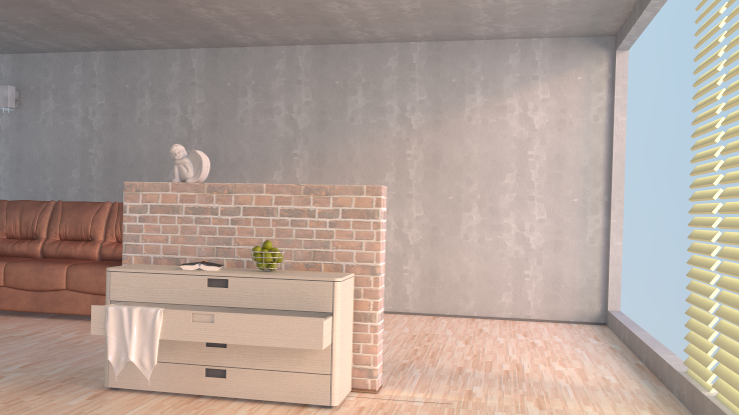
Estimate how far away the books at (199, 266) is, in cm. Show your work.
Edge pixels: (180, 265), (224, 266)
Real size ≈ 22.1 cm
Size in the image = √((224 - 180)² + (266 - 265)²) = 44 px
Focal length ≈ 890 px
Depth = focal length × real size / size in the image = 890 × 22.1 / 44 = 447.0 cm
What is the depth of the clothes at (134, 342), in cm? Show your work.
Edge pixels: (148, 306), (148, 381)
Real size ≈ 34.9 cm
Size in the image = 381 - 306 = 75 px
Depth = focal length × real size / size in the image = 890 × 34.9 / 75 = 414.1 cm
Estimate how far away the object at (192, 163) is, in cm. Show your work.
Edge pixels: (173, 163), (210, 163)
Real size ≈ 19.9 cm
Size in the image = 210 - 173 = 37 px
Depth = focal length × real size / size in the image = 890 × 19.9 / 37 = 478.7 cm
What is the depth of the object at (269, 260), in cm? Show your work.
Edge pixels: (252, 259), (283, 259)
Real size ≈ 15.5 cm
Size in the image = 283 - 252 = 31 px
Depth = focal length × real size / size in the image = 890 × 15.5 / 31 = 445.0 cm
